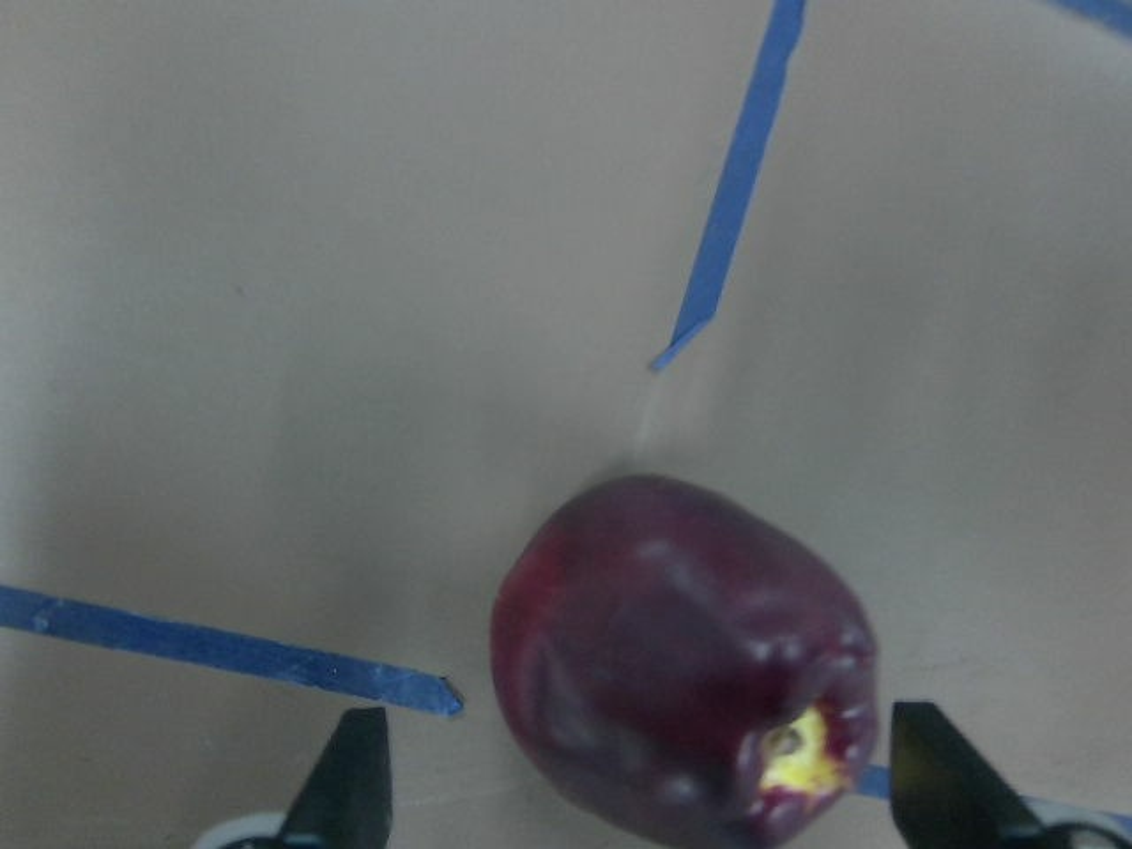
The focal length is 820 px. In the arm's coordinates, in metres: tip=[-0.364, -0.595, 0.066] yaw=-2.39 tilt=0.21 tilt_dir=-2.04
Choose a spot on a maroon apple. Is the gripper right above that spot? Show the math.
Maroon apple: pixel (681, 611)
Spot straight below the gripper: (608, 684)
Error right in the picture ≈ 0.018 m
Error up in the picture ≈ 0.015 m
Picture right, in the arm's axes = (cos(yaw), sin(yaw)) = (cos(-2.39), sin(-2.39)) = (-0.731, -0.683)
Picture up, in the arm's axes = (-sin(yaw), cos(yaw)) = (0.683, -0.731)
Move = error right × picture right + error up × picture up = 0.018 × (-0.731, -0.683) + 0.015 × (0.683, -0.731) = (-0.003, -0.023) m
New position = tip + move = (-0.364, -0.595) + (-0.003, -0.023) = (-0.367, -0.618) m
Length of the move = √((-0.003)² + (-0.023)²) = 0.023 m
Lined up (within 0.02 m)? 0.023 ≥ 0.02, so no
